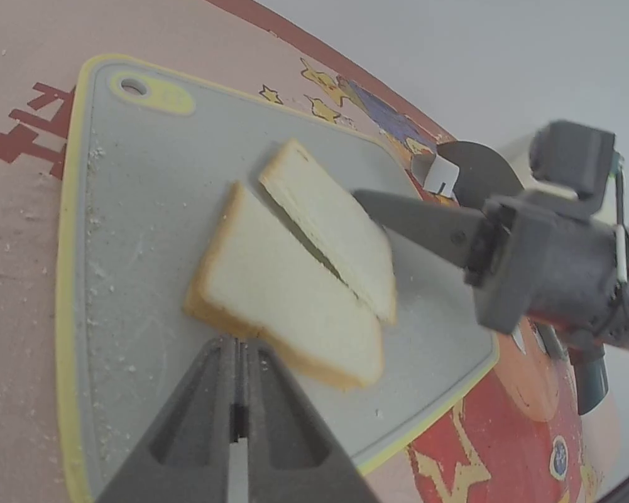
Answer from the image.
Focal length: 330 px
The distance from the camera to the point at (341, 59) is 41.8 cm.
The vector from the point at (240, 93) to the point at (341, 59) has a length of 30.2 cm.
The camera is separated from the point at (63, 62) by 10.5 cm.
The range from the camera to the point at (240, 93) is 18.5 cm.
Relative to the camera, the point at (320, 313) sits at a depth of 11.3 cm.
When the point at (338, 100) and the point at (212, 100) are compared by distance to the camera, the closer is the point at (212, 100).
